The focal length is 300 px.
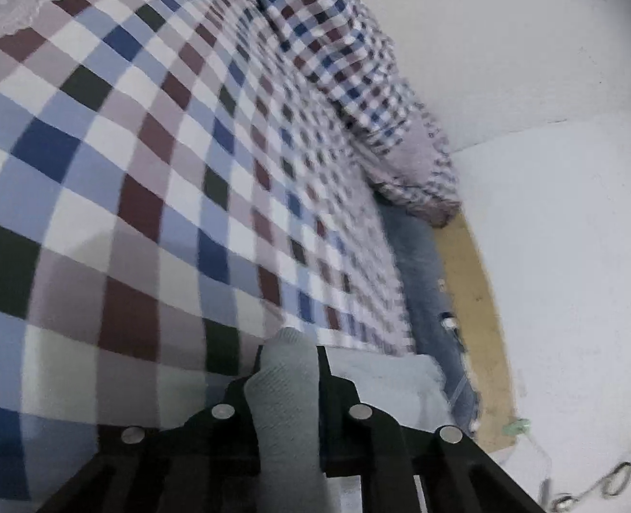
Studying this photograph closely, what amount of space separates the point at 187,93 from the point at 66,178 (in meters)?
0.12

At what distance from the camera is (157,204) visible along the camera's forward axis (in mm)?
118

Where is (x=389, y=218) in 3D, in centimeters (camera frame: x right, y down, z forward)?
(29.2, -15.0, 113.7)

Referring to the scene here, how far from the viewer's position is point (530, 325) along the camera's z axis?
3.547ft

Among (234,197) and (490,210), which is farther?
(490,210)

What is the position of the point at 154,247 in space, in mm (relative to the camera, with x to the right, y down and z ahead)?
(-66, -5, 110)

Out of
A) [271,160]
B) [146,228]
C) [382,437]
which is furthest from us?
[271,160]

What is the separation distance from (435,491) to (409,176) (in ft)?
3.16

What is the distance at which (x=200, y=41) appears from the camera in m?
0.19

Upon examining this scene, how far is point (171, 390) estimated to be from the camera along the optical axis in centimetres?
9.4

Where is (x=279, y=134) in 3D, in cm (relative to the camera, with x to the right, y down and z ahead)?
(-3.6, -13.2, 30.2)

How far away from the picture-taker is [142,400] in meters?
0.08

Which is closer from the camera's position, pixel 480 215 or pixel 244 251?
pixel 244 251

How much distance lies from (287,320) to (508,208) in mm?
1536

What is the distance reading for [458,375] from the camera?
859mm

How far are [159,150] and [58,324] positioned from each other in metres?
0.10

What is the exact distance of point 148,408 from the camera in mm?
81

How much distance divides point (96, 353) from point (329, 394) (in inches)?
3.00

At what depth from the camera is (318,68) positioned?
525 mm

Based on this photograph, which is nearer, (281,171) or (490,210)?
(281,171)

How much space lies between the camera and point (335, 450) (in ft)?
0.21

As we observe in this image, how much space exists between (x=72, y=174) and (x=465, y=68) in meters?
1.44

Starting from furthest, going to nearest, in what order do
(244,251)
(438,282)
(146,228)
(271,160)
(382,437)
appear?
(438,282) > (271,160) > (244,251) > (146,228) > (382,437)
